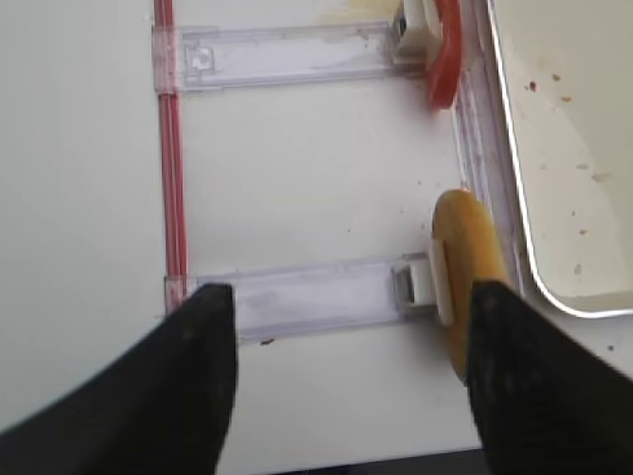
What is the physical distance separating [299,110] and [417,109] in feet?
0.22

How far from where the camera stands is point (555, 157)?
0.35m

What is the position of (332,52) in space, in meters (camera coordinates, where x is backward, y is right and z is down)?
(-0.359, 0.009, -0.107)

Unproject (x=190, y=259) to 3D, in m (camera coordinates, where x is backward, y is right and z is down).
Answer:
(-0.343, -0.066, 0.011)

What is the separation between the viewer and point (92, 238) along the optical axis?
0.34 meters

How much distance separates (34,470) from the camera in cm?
6.4

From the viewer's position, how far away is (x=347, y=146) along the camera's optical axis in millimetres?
353

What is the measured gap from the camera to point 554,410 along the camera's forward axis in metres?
0.08

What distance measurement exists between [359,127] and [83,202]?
15.4 centimetres

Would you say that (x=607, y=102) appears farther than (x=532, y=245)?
Yes

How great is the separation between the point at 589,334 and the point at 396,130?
153mm

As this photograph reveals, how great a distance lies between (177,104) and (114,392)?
0.953 feet

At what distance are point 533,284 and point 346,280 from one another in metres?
0.10

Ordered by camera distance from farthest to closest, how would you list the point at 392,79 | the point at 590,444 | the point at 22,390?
the point at 392,79 → the point at 22,390 → the point at 590,444

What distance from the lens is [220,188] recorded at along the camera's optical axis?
1.141 ft

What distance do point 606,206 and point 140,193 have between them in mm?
258

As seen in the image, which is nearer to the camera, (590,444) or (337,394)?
(590,444)

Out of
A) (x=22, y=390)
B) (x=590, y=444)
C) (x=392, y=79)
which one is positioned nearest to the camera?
(x=590, y=444)

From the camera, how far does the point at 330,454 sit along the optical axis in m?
0.33

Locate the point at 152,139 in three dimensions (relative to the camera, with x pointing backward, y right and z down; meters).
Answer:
(-0.350, -0.090, -0.054)

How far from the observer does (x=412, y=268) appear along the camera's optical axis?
1.001 ft

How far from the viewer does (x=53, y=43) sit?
1.165 feet

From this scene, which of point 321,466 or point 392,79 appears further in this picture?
point 392,79
